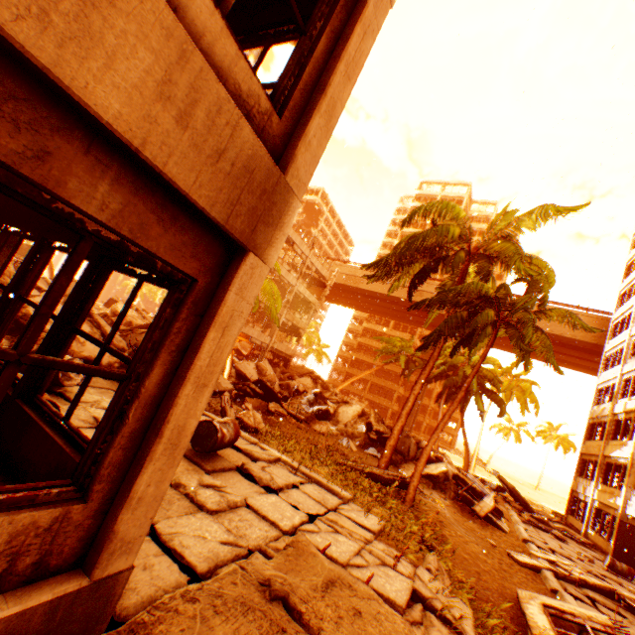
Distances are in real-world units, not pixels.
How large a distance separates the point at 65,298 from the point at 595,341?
135 ft

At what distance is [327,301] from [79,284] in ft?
178

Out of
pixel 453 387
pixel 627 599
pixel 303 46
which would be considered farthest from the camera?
pixel 453 387

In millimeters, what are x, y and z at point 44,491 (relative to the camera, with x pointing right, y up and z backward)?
(-1566, -998, -1819)

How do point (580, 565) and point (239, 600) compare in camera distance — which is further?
point (580, 565)

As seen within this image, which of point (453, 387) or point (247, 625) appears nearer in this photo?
point (247, 625)

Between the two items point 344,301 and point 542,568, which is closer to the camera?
point 542,568

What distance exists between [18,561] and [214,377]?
55.7 inches

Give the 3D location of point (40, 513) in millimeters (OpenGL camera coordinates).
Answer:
(-1551, -1096, -1775)

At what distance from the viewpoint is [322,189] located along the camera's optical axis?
72.4 metres

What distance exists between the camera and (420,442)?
765 inches

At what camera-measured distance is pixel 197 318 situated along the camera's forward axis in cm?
235

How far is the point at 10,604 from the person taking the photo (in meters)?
1.68

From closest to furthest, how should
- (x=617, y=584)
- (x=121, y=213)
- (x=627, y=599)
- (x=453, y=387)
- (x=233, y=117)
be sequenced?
(x=121, y=213) → (x=233, y=117) → (x=627, y=599) → (x=617, y=584) → (x=453, y=387)

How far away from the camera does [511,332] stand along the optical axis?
10.3 metres

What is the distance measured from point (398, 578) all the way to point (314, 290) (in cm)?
5043

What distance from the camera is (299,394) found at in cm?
2341

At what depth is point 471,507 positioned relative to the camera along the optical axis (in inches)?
543

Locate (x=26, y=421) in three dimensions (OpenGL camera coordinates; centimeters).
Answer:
(-259, -92, -283)

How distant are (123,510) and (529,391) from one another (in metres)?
42.9

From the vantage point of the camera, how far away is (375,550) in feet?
15.9

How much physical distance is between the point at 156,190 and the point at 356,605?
11.3ft

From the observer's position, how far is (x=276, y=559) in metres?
3.00
